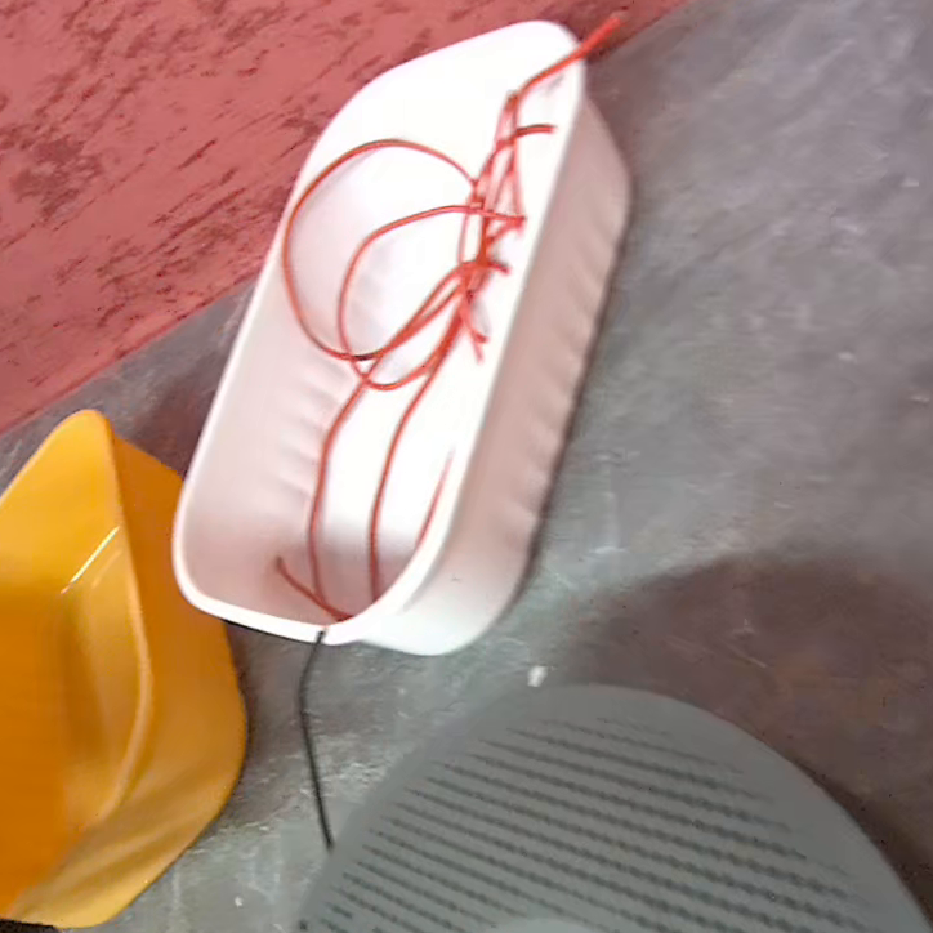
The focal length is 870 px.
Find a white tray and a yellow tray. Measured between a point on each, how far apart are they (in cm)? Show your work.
White tray: pixel (489, 425), depth ≈ 29.7 cm
Yellow tray: pixel (84, 672), depth ≈ 51.4 cm
Gap in the image plane ≈ 26.6 cm
Depth gap = 51.4 − 29.7 = 21.7 cm
Total distance = √(gap in the image plane² + depth gap²) = √(26.6² + 21.7²) = 34.3 cm
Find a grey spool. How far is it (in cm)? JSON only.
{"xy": [590, 860], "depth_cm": 21.4}
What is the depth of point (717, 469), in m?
0.307
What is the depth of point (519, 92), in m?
0.341
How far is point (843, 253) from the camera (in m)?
0.305
